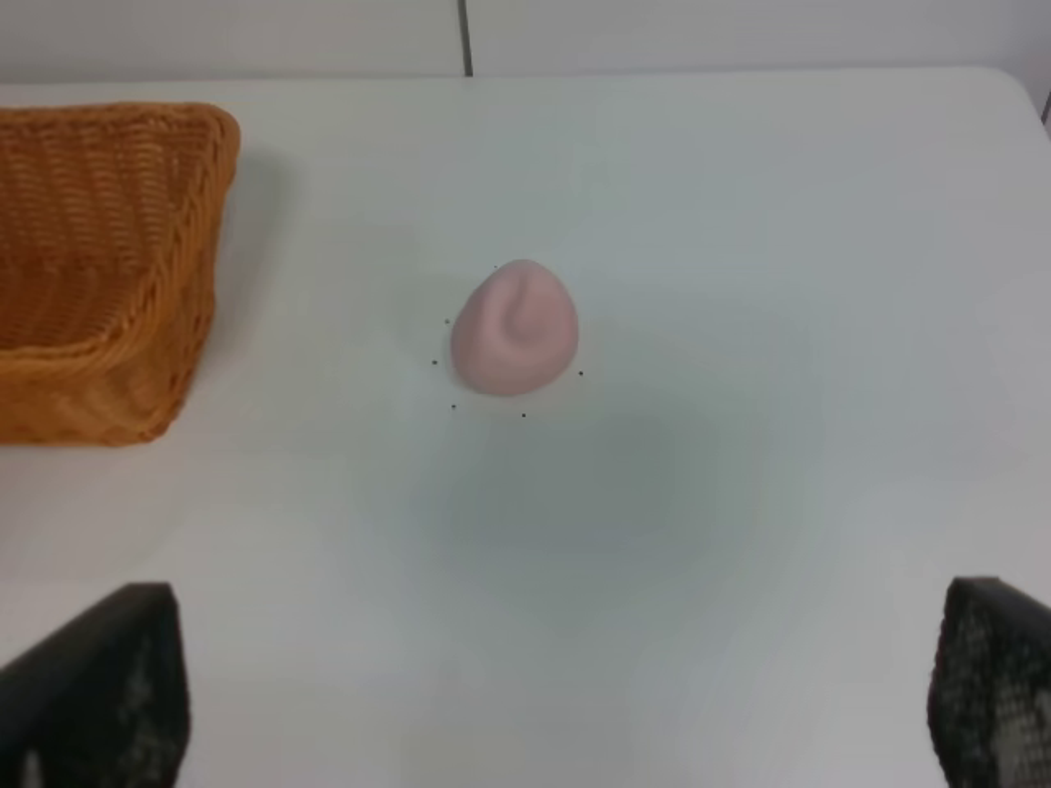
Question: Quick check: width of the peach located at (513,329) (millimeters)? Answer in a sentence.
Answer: The real width of the peach located at (513,329) is roughly 71 mm.

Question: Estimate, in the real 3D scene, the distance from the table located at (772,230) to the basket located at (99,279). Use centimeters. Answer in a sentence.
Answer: The actual distance between the table located at (772,230) and the basket located at (99,279) is close to 38.1 cm.

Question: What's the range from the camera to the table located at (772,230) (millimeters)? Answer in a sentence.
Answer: In this image, the depth of the table located at (772,230) is roughly 578 mm.

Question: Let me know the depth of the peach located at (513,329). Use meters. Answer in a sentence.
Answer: The peach located at (513,329) sits 0.480 m from the camera.

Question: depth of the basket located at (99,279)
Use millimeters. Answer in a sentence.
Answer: Along the camera's viewing axis, the basket located at (99,279) is 563 mm out.

